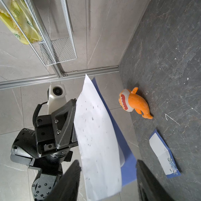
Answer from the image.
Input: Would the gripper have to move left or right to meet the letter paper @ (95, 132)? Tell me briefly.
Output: For the letter paper @ (95, 132), it's left.
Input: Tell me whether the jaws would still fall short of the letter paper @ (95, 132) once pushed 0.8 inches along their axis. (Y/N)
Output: Y
